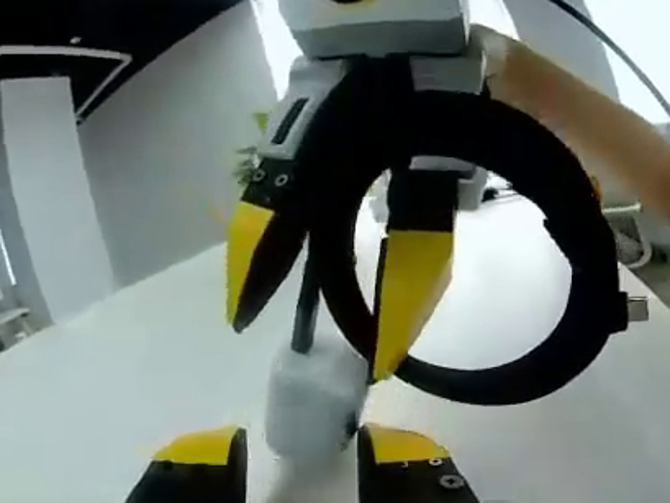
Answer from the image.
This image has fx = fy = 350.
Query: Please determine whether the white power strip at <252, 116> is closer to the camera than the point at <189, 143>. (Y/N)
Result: I don't see the white power strip anywhere in the frame.
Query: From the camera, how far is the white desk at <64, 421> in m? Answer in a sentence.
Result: Seen from the camera, the white desk at <64, 421> lies at a depth of 0.23 meters.
